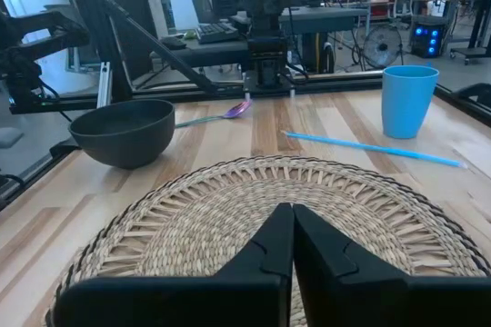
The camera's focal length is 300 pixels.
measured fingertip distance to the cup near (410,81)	404 mm
